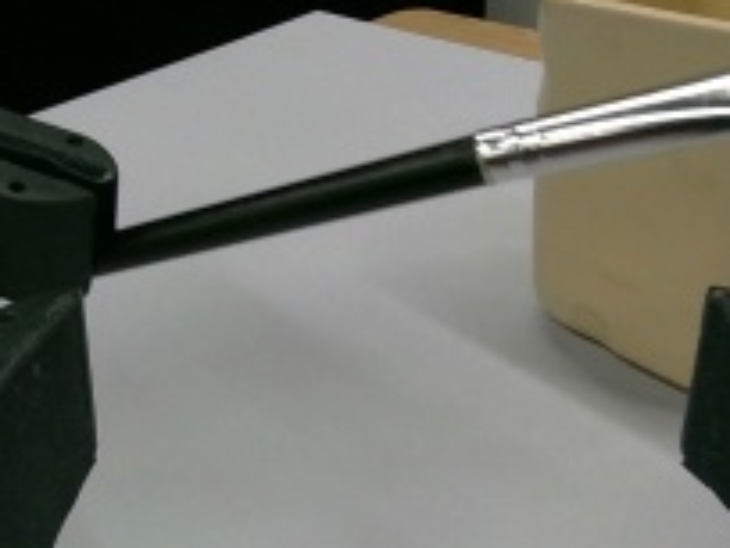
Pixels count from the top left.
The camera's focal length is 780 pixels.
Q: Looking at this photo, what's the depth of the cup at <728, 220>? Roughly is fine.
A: 7 inches
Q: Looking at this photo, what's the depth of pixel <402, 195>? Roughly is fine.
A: 4 inches
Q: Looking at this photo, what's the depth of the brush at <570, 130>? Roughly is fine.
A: 4 inches
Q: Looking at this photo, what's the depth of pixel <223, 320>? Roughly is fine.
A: 11 inches
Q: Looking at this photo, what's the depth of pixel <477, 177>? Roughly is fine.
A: 4 inches
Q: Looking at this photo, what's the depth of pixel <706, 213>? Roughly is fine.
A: 8 inches
